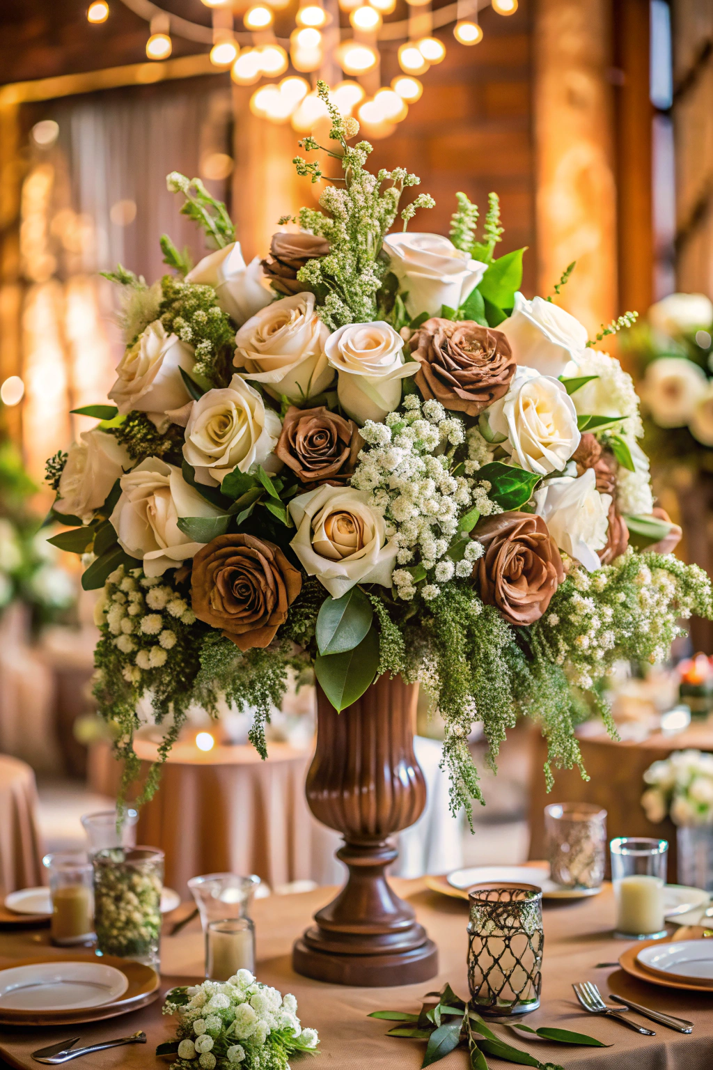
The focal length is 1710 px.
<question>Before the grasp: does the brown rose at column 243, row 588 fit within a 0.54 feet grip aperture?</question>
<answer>Yes</answer>
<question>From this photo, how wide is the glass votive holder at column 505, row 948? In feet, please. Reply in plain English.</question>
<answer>I'd estimate 0.2 feet.</answer>
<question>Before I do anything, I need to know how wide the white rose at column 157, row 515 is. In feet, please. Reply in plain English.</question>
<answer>I'd say 0.3 feet.</answer>
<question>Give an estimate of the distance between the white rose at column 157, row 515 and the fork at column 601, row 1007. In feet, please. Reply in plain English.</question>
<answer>~1.7 feet</answer>
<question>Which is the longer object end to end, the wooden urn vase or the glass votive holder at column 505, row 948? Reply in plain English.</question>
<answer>The wooden urn vase is the bigger object.</answer>
